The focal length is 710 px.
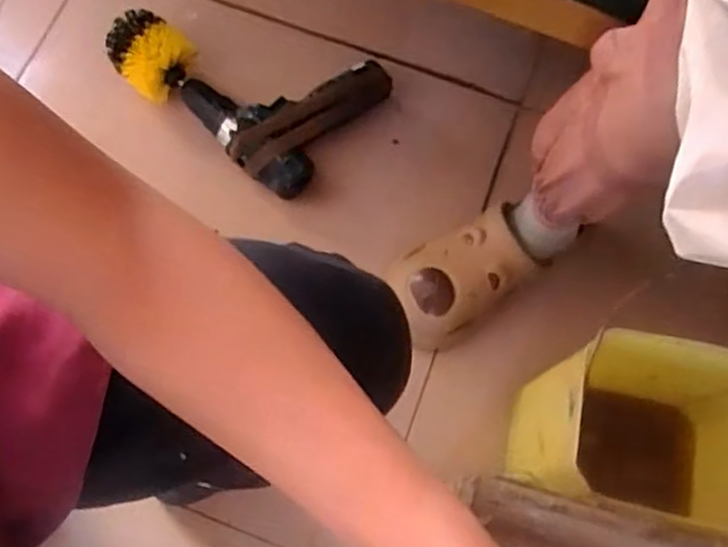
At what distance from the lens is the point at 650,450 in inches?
35.05

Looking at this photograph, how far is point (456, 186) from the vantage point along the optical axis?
880 mm

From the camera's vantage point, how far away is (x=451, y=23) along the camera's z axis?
895 mm

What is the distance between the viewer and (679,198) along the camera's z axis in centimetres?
35.2

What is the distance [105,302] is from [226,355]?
0.052m

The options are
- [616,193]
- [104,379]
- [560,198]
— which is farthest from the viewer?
[560,198]

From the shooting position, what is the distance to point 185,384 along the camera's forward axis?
283 millimetres

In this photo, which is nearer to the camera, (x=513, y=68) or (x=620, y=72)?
(x=620, y=72)

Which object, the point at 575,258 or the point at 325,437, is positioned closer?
the point at 325,437

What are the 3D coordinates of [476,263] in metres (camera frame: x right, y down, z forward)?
(0.116, -0.009, 0.767)

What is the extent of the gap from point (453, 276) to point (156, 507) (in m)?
0.390

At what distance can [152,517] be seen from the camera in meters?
0.702

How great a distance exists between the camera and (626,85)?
432 millimetres

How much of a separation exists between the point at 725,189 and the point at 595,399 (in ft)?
2.048

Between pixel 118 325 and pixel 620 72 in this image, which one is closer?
pixel 118 325

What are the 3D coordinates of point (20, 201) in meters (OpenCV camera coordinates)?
(-0.120, -0.025, 0.241)

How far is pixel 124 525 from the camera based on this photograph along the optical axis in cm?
69.6

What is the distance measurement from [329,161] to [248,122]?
12.2 cm

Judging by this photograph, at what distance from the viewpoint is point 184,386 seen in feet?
0.930

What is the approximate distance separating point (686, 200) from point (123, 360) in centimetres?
26.7

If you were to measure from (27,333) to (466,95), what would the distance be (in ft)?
2.268

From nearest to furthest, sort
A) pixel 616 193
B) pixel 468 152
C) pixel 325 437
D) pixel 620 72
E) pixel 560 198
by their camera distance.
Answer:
pixel 325 437, pixel 620 72, pixel 616 193, pixel 560 198, pixel 468 152

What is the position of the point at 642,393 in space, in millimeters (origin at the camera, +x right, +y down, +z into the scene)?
(279, 122, 748)
